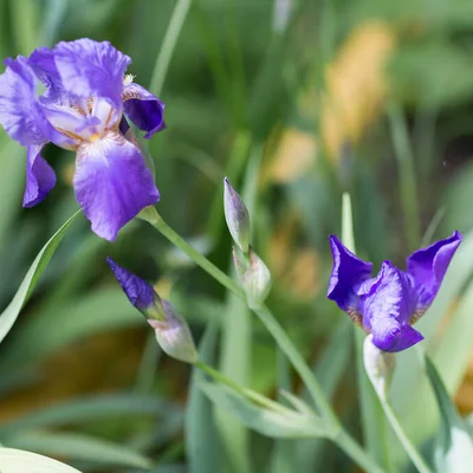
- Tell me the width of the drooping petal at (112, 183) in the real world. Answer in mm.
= 38
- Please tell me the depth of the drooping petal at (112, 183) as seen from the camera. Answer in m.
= 0.551
